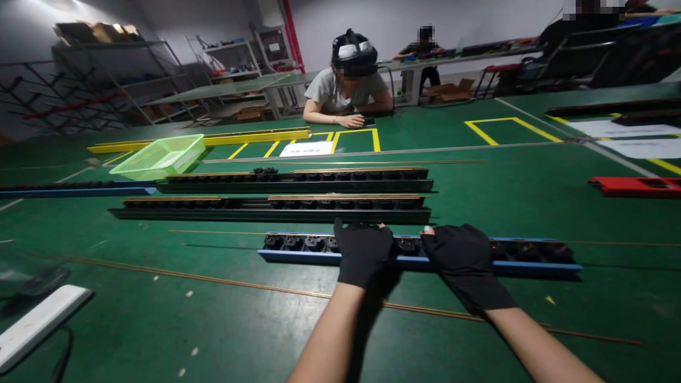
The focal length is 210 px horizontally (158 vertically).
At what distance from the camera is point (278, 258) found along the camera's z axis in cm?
41.7

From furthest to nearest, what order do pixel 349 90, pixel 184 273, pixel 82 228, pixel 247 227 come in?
pixel 349 90, pixel 82 228, pixel 247 227, pixel 184 273

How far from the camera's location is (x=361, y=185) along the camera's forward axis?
1.922 ft

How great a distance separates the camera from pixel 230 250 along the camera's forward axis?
1.588 ft

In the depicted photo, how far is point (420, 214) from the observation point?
1.550 feet

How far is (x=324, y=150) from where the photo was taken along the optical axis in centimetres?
85.1

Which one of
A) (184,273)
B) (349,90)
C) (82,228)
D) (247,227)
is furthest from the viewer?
(349,90)

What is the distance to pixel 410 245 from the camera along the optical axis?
38.6 cm

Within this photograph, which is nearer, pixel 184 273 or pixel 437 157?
pixel 184 273

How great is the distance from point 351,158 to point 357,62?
1.865 feet

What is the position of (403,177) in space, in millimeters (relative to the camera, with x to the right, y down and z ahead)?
(161, -49, 573)

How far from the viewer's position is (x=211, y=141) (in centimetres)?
100.8

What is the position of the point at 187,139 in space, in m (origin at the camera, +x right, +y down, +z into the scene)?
(-0.832, -0.374, 1.058)

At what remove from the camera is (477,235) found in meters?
0.371

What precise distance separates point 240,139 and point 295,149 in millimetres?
349

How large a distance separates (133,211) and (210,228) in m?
0.280

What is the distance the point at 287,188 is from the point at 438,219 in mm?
396

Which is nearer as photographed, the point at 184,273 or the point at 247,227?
the point at 184,273

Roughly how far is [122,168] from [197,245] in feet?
2.180

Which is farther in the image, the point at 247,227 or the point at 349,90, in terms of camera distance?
the point at 349,90

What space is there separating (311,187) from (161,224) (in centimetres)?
45.8

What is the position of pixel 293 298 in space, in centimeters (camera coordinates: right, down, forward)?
(-8.3, 24.7, 38.5)

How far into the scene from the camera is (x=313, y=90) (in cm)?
102.4
